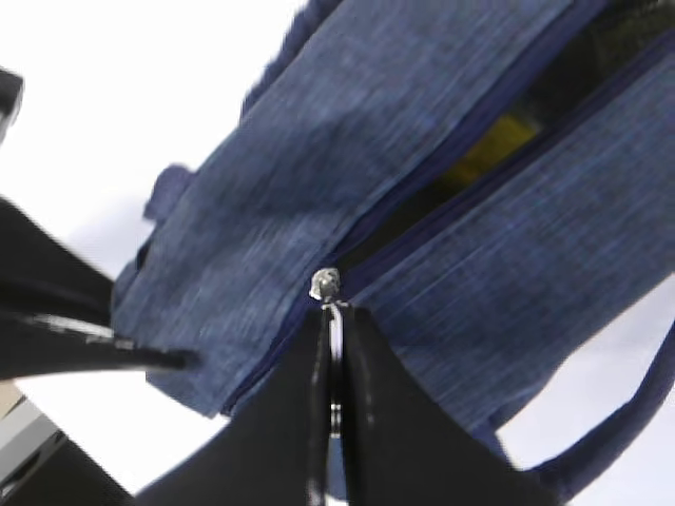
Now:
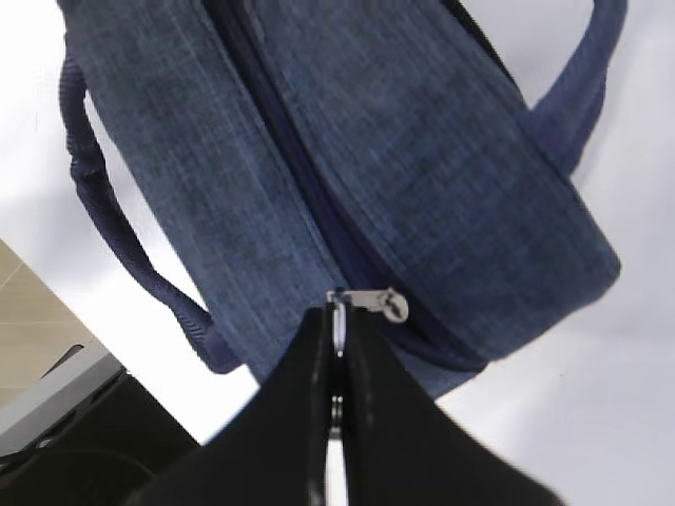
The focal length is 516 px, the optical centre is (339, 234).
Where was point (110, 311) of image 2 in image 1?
[42, 394]
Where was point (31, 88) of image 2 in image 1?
out of view
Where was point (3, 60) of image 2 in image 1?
out of view
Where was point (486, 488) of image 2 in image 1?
on the gripper
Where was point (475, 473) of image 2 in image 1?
on the gripper
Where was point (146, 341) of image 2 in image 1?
[81, 423]
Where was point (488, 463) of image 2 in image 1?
on the gripper
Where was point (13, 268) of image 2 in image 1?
out of view
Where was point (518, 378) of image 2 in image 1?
hidden
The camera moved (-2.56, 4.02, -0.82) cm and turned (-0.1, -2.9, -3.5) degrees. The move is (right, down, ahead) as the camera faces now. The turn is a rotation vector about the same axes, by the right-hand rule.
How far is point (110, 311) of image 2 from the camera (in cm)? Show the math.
Same point in image 1: (42, 394)
Lens distortion: small
Without the rotation = (42, 394) rotated by (0.1, 2.9, 3.5) degrees = (67, 372)
Shift in y = 372 - 311 = 61 px
Pixels from centre = 372 - 234 = 138 px
Depth = (focal length * move down - pixels from centre * move ahead) / shift = (516 * 4.02 - 138 * (-0.82)) / 61 = (2074.32 - (-113.16)) / 61 = 2187.48 / 61 = 35.9 cm
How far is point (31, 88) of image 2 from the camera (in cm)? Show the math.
Same point in image 1: out of view, so can't triangulate
Estimated depth ≈ 37.5 cm
